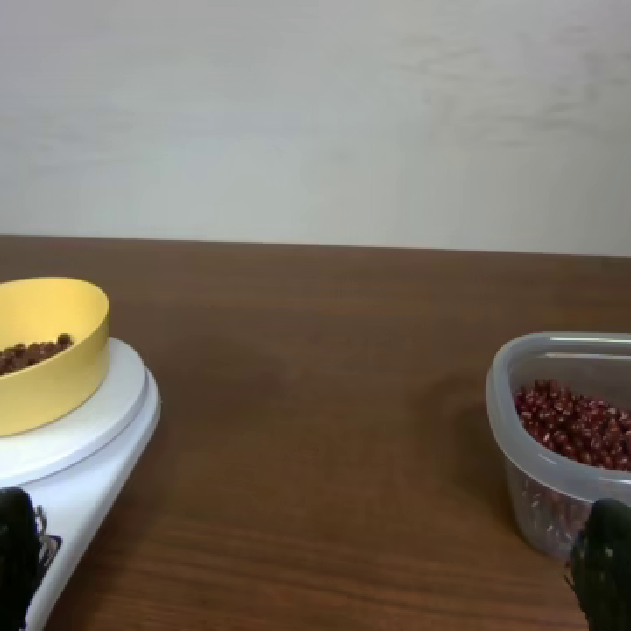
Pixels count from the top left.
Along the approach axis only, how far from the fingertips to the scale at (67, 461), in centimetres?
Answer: About 17 centimetres
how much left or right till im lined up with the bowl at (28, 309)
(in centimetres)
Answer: Left: 19 centimetres
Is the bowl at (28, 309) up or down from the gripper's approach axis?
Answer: Down
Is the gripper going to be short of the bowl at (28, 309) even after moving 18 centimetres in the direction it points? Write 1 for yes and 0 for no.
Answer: 1
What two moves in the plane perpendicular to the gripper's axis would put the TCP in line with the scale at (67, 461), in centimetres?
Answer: Left: 13 centimetres, then down: 13 centimetres
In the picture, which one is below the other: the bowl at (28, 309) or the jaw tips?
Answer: The jaw tips
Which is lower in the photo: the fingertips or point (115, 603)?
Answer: Point (115, 603)
